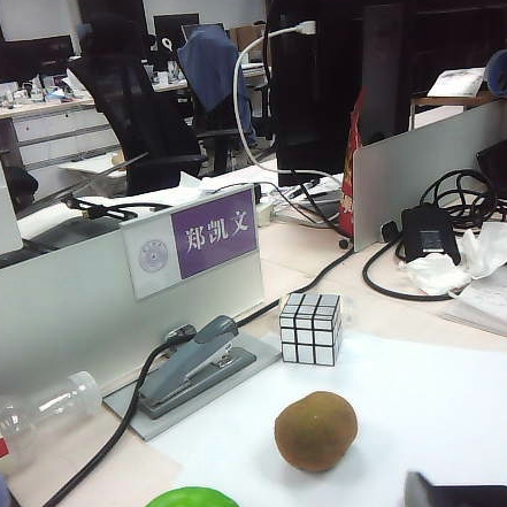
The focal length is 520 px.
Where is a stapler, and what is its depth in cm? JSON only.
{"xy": [202, 361], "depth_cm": 53.3}
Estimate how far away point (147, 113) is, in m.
2.008
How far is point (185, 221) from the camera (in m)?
0.573
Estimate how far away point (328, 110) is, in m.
0.911
